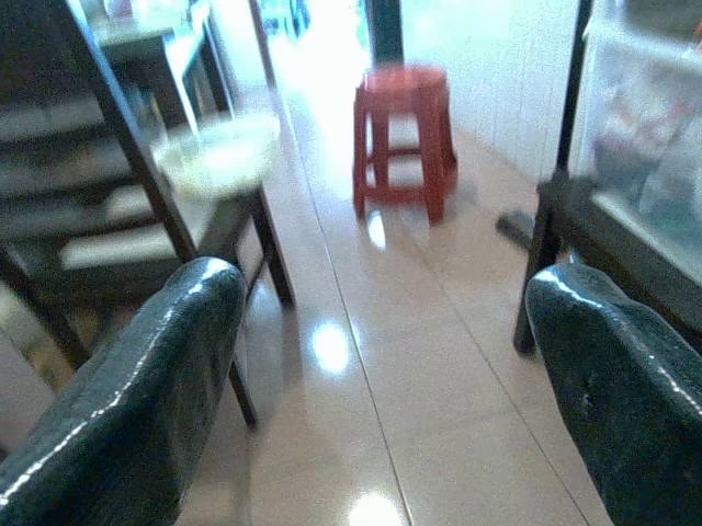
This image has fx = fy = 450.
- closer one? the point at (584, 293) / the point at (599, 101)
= point at (584, 293)
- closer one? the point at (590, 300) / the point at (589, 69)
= point at (590, 300)
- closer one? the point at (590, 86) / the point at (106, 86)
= point at (106, 86)
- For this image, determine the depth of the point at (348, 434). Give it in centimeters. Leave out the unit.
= 95.3
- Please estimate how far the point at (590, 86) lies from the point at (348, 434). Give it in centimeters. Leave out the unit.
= 82.3
